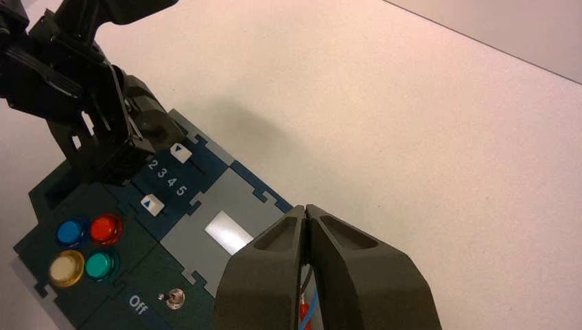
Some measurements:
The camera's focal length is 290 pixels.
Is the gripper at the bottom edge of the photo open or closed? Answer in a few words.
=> It is closed.
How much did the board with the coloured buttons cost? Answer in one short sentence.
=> I can't tell its price from the photo.
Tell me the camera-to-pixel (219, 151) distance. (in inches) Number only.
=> 12.1
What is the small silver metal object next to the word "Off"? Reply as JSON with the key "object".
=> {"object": "toggle switch"}
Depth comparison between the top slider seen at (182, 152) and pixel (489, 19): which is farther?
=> pixel (489, 19)
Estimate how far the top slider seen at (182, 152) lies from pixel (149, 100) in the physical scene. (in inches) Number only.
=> 3.0
